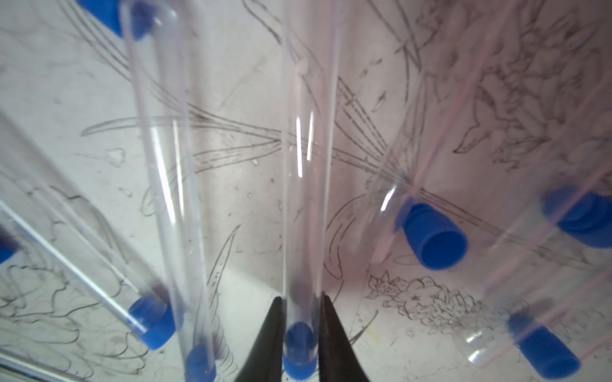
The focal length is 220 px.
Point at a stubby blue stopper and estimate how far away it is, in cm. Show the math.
Position in the image: (149, 309)
Edge pixels: (134, 302), (169, 337)
Span in pixels = √((169 - 134)² + (337 - 302)²) = 49 px
True span ≈ 2.2 cm
Distance = focal length × true span / span in pixels = 220 × 2.2 / 49 = 9.9 cm
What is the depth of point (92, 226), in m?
0.092
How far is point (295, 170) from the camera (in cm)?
8.0
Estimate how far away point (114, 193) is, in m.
0.086
